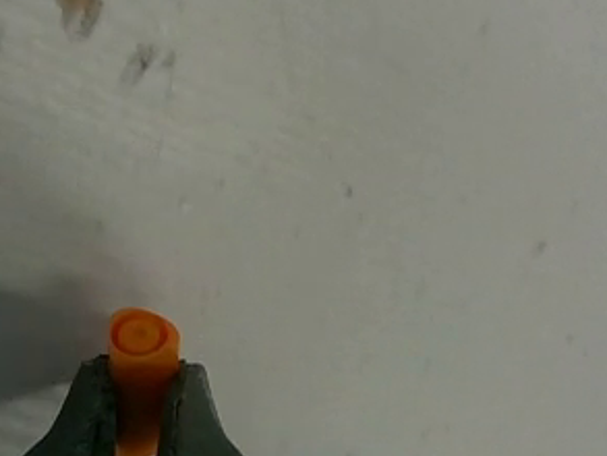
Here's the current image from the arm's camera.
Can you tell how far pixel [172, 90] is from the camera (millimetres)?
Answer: 144 mm.
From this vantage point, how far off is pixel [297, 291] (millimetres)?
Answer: 173 mm.
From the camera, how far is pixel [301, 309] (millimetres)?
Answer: 175 mm.
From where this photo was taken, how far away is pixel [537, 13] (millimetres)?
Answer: 190 mm.
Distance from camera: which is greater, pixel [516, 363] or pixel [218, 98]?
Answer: Pixel [516, 363].
